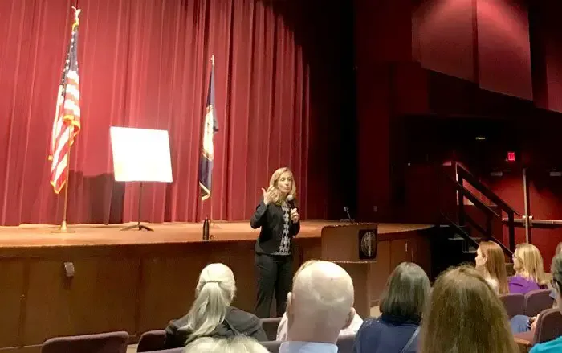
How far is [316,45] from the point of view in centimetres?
966

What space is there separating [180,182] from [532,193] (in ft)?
24.4

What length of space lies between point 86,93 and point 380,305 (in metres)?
5.29

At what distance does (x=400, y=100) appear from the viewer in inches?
387

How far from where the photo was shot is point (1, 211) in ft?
17.9

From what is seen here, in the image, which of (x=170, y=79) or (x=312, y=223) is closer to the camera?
(x=170, y=79)

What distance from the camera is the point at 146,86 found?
6855mm

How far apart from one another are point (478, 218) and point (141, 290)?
20.9 feet

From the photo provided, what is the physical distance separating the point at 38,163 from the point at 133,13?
2397mm

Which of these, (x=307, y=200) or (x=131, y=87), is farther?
(x=307, y=200)

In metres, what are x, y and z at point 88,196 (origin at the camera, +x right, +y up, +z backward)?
(-2.34, -0.24, -6.18)

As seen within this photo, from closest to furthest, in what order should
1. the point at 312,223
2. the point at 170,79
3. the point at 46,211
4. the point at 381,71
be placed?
1. the point at 46,211
2. the point at 170,79
3. the point at 312,223
4. the point at 381,71

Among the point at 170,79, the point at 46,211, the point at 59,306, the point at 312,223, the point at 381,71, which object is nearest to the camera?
the point at 59,306

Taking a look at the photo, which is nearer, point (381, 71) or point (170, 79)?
point (170, 79)

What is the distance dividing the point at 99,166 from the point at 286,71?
3943mm

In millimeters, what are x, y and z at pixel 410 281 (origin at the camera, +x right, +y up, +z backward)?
(497, -400, -1944)

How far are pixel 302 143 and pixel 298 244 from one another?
4334 mm

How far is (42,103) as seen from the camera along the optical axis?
577cm

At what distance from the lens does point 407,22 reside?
9273mm

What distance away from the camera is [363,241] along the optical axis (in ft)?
12.3

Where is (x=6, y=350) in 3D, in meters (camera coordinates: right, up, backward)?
(-1.86, -1.18, -3.43)

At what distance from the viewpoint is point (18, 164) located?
558 centimetres

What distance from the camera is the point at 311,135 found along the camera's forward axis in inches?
376
